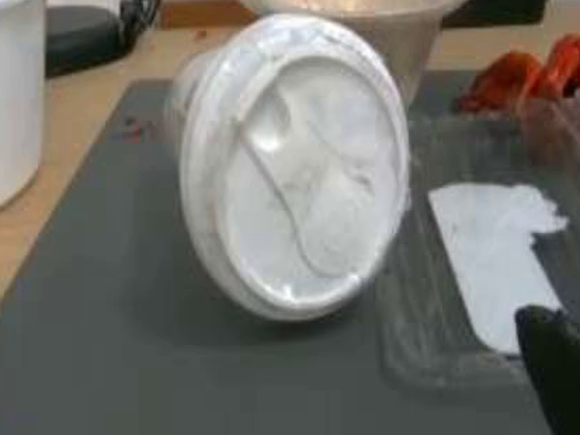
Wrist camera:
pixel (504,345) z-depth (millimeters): 259
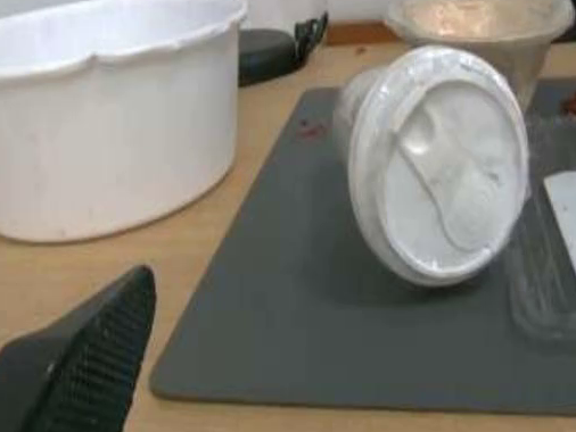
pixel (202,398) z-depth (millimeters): 235
